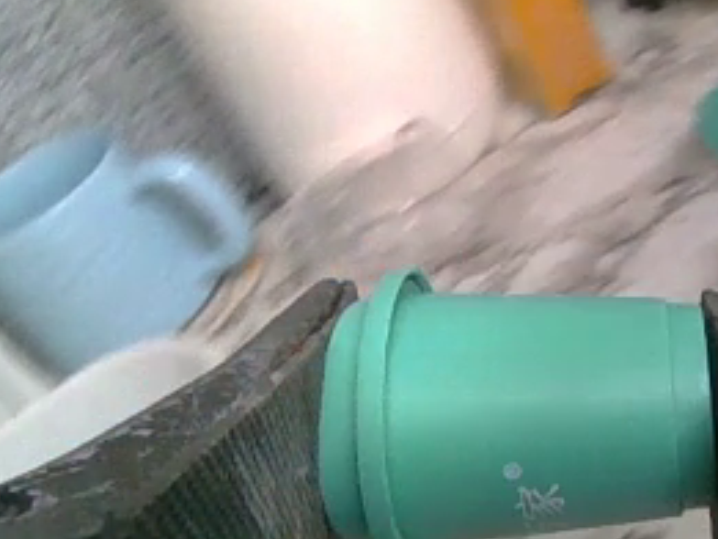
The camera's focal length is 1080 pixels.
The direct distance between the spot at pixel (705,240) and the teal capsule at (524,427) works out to 334 millimetres.
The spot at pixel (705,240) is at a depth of 427 millimetres.
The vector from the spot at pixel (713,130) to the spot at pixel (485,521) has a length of 363 millimetres.
